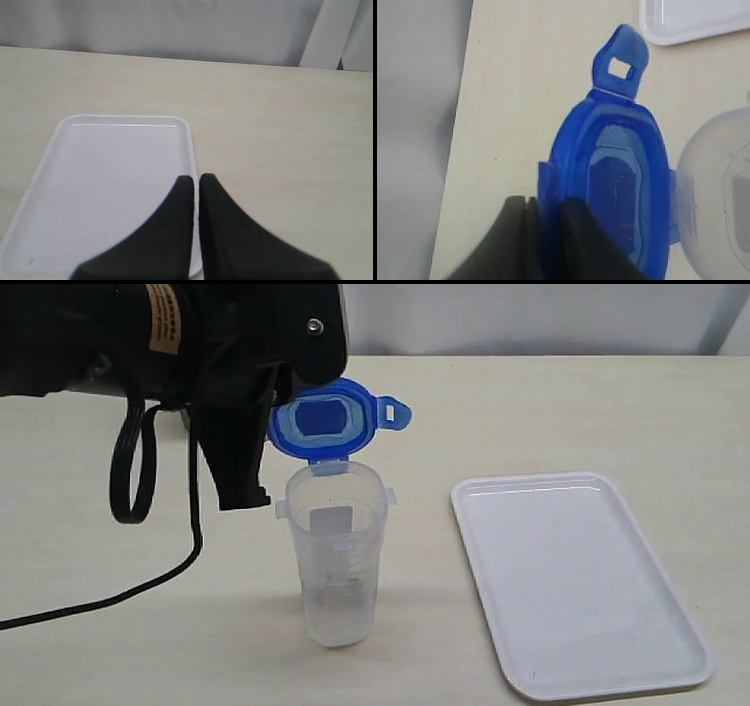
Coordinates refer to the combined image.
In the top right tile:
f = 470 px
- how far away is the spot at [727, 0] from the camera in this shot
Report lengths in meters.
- approx. 0.374 m
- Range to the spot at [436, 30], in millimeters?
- approx. 590 mm
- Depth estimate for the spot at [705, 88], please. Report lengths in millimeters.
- approx. 377 mm
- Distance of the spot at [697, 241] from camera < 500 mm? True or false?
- true
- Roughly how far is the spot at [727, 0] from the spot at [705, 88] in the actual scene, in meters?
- approx. 0.071 m
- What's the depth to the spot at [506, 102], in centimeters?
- approx. 53.9 cm
